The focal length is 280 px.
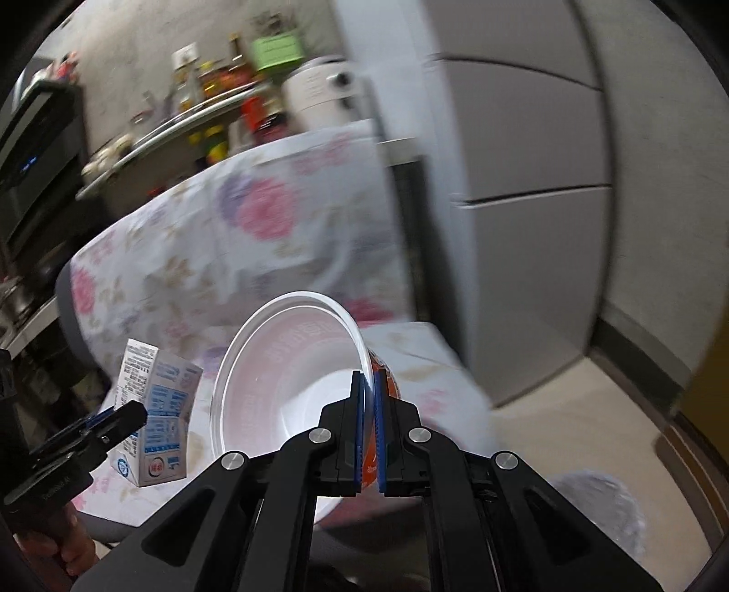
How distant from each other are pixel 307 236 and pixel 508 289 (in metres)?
0.413

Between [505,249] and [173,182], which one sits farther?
[173,182]

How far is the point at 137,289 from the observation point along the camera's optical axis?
1.316ft

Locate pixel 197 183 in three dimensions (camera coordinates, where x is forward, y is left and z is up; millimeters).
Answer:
(405, 308, 229)

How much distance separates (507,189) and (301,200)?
368 millimetres

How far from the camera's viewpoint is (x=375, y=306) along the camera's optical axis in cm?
50.6

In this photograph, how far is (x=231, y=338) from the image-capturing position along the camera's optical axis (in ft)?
1.624

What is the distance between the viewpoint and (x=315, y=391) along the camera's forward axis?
0.183m

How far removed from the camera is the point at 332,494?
0.066m

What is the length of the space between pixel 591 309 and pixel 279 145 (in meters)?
0.936

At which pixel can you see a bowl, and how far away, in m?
(291, 364), 0.191 m

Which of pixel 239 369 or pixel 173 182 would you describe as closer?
pixel 239 369

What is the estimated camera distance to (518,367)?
68.1cm

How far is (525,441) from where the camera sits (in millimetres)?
628

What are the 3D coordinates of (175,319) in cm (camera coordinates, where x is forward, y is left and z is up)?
(44.5, 36.5, -1.8)

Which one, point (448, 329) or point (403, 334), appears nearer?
point (403, 334)

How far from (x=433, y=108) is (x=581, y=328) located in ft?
2.498

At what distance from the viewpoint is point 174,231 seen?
1.317 ft
